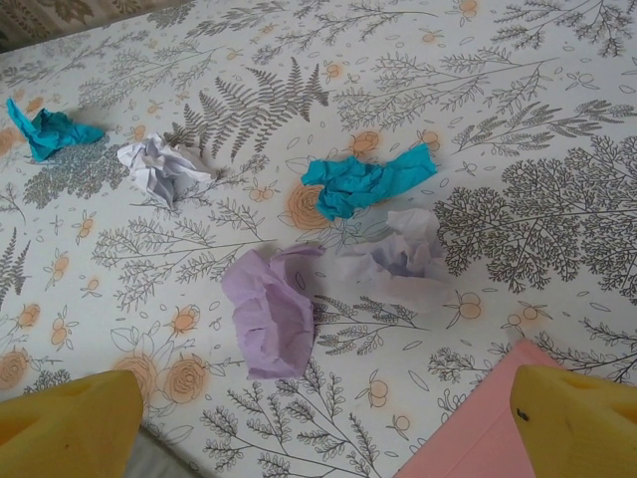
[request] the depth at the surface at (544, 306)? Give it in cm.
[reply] 20.5 cm.
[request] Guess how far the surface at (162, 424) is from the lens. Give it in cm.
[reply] 23.4 cm.
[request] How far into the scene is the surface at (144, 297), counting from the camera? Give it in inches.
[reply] 10.9 in.
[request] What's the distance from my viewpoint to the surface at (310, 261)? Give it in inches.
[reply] 10.0 in.
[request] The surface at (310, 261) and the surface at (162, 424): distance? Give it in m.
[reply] 0.134 m.
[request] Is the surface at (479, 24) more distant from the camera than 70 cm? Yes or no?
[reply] No.
